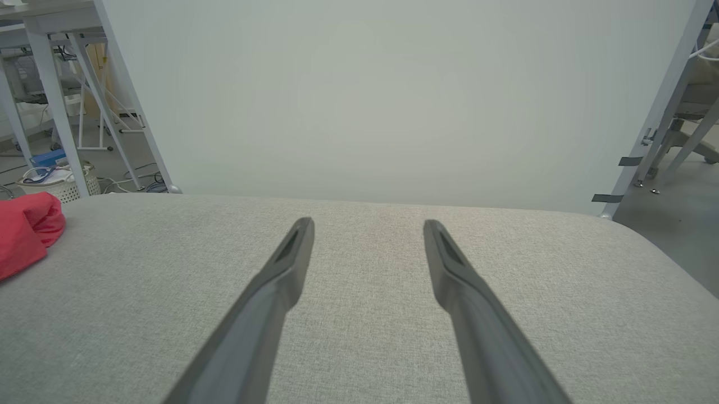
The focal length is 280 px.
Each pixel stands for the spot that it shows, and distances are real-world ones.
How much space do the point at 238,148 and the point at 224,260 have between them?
0.464m

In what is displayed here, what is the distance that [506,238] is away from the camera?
38.0cm

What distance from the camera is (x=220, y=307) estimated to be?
281mm

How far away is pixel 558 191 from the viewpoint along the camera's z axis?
639mm

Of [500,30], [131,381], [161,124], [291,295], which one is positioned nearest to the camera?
[291,295]

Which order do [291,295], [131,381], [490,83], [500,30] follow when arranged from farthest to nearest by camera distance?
[490,83] → [500,30] → [131,381] → [291,295]

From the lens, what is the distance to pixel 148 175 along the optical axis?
151.9 cm

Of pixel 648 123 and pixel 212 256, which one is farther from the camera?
pixel 648 123

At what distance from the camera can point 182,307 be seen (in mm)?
283

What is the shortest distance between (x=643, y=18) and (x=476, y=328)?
70.1 centimetres

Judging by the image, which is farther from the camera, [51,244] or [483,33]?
[483,33]

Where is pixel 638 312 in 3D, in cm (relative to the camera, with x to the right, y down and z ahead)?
(29.0, 11.6, 27.0)

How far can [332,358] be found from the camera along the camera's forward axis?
23.5 cm

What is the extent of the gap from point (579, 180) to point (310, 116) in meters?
0.637

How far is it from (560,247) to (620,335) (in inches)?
5.24

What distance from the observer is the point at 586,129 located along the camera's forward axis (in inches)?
22.02

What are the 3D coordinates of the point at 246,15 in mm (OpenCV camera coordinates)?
(-229, -381, 556)

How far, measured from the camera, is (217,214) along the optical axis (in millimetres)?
448

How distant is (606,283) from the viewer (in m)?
0.306

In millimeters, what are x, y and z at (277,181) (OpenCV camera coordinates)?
(-222, -53, 759)

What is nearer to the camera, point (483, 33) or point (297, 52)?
point (483, 33)

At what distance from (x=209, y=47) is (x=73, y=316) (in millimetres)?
569

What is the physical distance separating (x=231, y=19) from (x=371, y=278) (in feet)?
1.972
